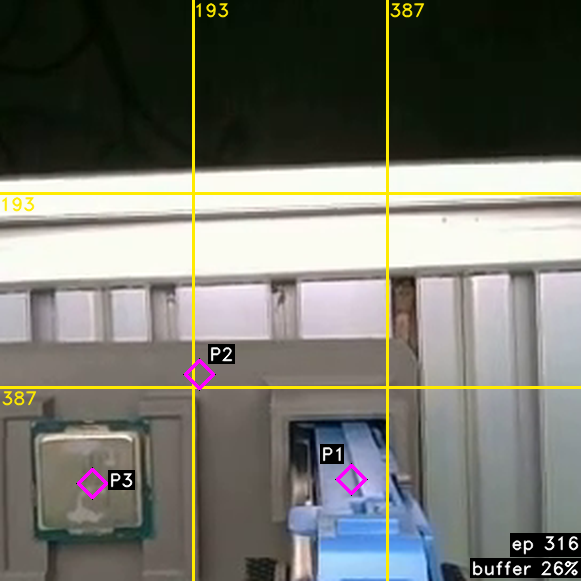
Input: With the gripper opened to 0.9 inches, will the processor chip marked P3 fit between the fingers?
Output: Nope
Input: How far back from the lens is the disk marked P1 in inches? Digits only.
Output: 7.2
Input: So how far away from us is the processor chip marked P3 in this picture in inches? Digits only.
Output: 10.3
